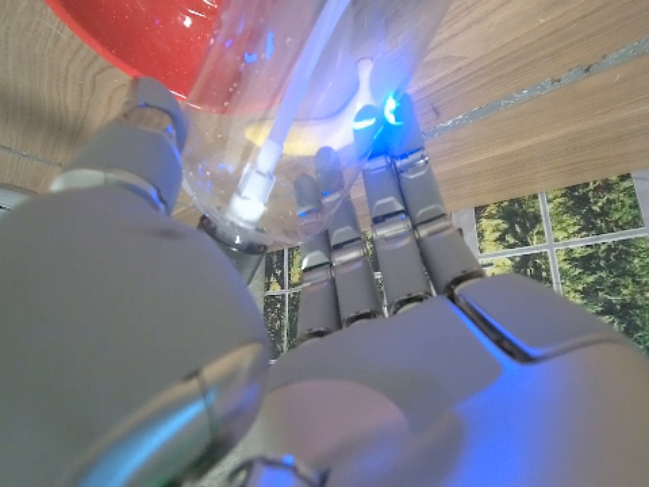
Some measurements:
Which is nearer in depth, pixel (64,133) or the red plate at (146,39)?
The red plate at (146,39)

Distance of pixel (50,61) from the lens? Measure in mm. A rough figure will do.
328mm

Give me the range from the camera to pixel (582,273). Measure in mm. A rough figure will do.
435mm

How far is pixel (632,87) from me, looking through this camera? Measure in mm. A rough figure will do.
279mm

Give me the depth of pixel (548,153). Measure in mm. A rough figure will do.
392mm

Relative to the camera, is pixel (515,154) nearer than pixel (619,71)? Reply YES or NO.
NO

